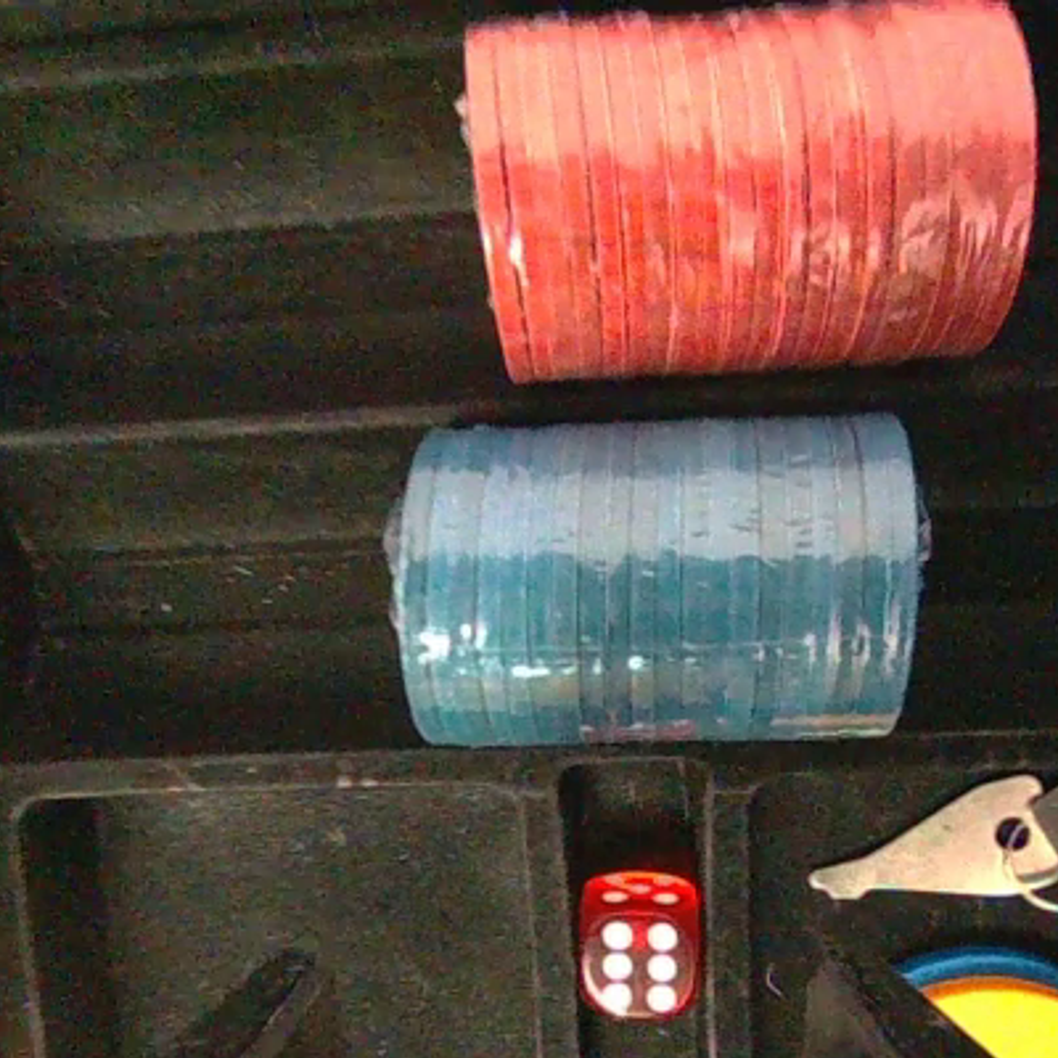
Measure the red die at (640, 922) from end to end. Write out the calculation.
True span ≈ 1.9 cm
Edge pixels: (640, 871), (640, 1017)
Span in the image = 1017 - 871 = 146 px
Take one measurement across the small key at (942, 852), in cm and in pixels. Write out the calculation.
True span ≈ 3.3 cm
Edge pixels: (810, 883), (1037, 830)
Span in the image = √((1037 - 810)² + (883 - 830)²) = 233 px
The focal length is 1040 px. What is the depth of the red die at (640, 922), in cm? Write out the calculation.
Distance from the camera = focal length · true span / span in the image = 1040 · 1.9 / 146 = 13.5 cm
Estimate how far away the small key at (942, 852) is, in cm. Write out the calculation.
Distance from the camera = focal length · true span / span in the image = 1040 · 3.3 / 233 = 14.7 cm
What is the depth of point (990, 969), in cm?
14.7
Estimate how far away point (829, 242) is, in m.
0.11
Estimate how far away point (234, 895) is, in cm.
15.8
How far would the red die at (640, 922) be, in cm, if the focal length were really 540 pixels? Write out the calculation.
Distance from the camera = focal length · true span / span in the image = 540 · 1.9 / 146 = 7.0 cm
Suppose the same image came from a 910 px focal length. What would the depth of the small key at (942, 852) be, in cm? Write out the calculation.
Distance from the camera = focal length · true span / span in the image = 910 · 3.3 / 233 = 12.9 cm
